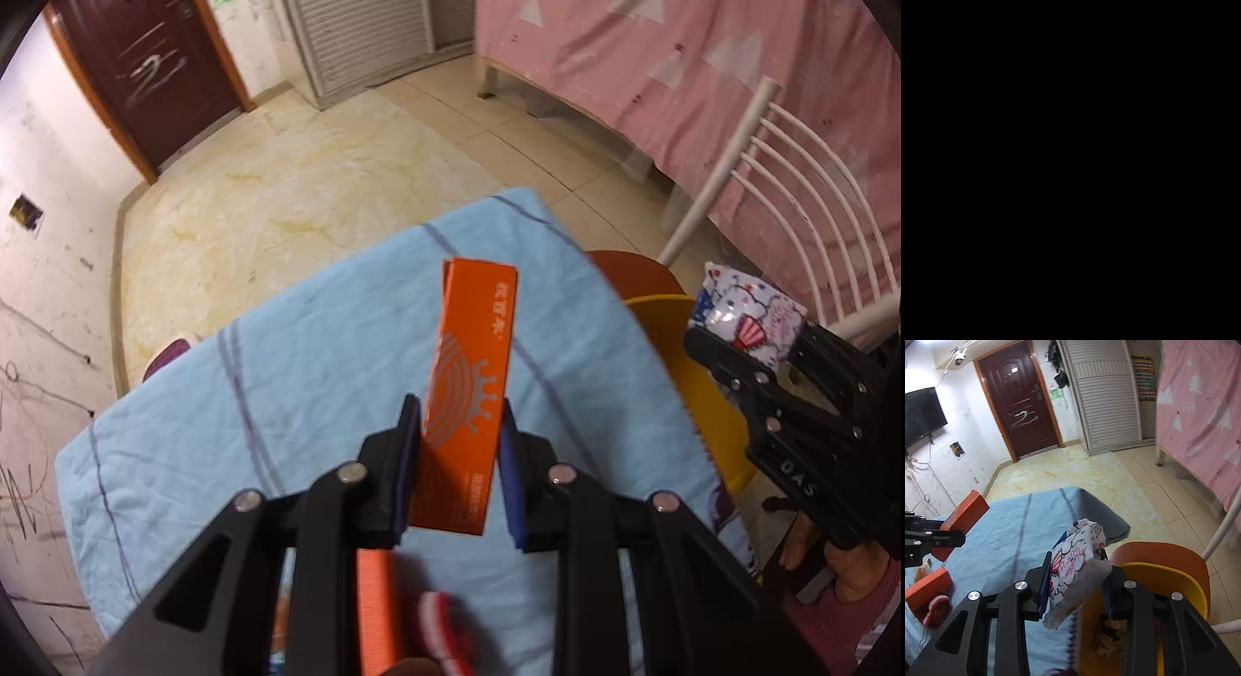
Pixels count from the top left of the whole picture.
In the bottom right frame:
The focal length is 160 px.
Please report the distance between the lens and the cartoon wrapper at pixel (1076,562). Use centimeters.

about 7.5 cm

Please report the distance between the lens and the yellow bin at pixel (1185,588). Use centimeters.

about 20.6 cm

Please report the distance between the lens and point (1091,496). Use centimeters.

about 28.8 cm

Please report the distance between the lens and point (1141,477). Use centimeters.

about 145.3 cm

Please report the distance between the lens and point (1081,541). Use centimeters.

about 8.5 cm

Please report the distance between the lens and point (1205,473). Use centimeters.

about 83.2 cm

